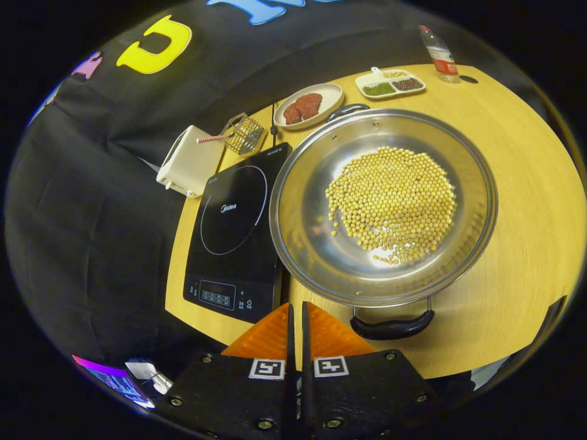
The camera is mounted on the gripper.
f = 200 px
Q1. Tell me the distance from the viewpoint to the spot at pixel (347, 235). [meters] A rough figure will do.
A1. 0.25

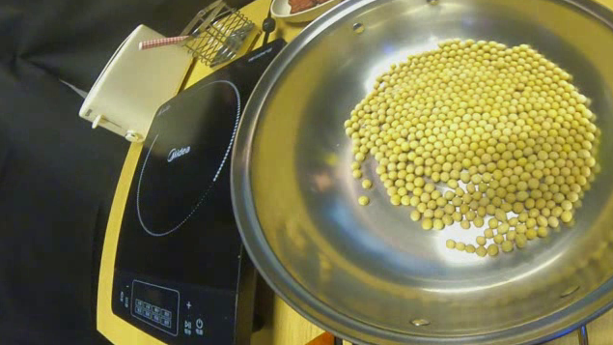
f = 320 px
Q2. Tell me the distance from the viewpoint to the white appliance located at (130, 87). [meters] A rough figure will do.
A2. 0.45

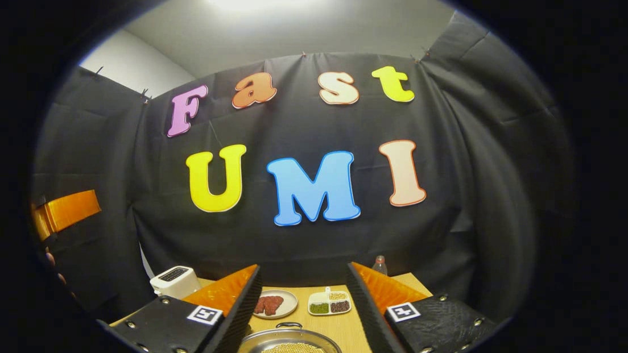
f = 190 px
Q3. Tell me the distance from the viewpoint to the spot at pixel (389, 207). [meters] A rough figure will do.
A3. 0.70

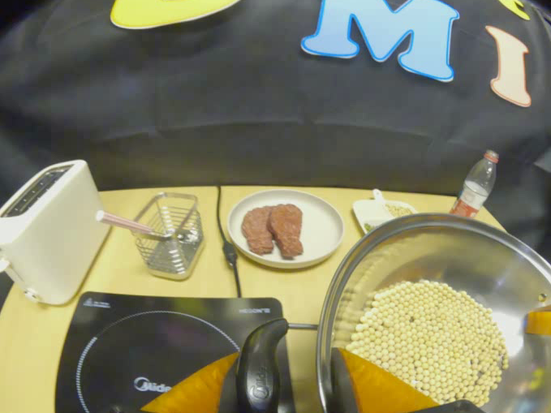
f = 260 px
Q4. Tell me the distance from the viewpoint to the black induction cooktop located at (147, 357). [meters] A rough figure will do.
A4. 0.20

